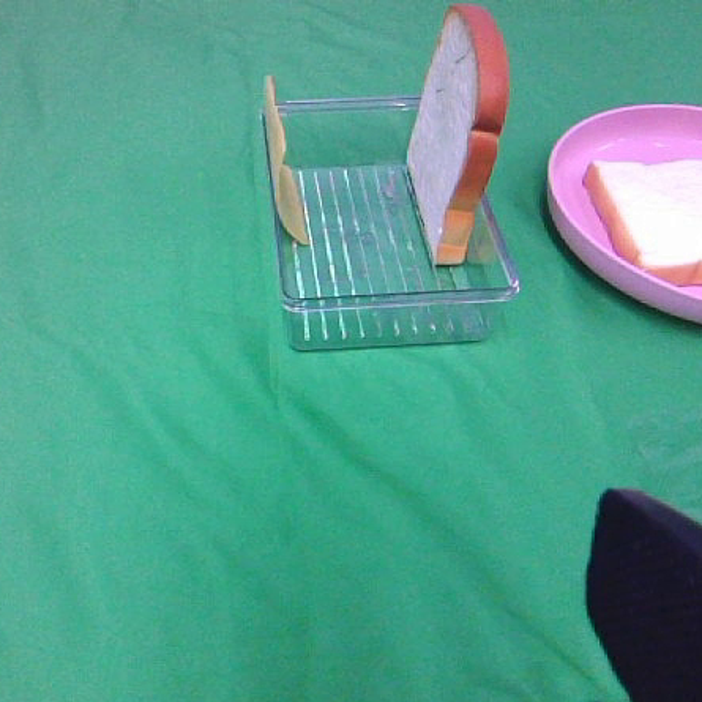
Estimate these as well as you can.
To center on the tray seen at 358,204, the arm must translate right.
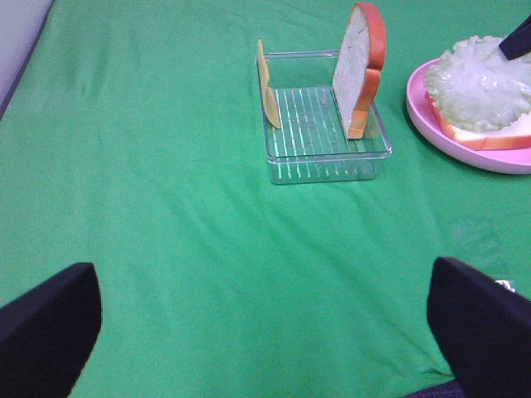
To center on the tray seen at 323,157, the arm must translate right.
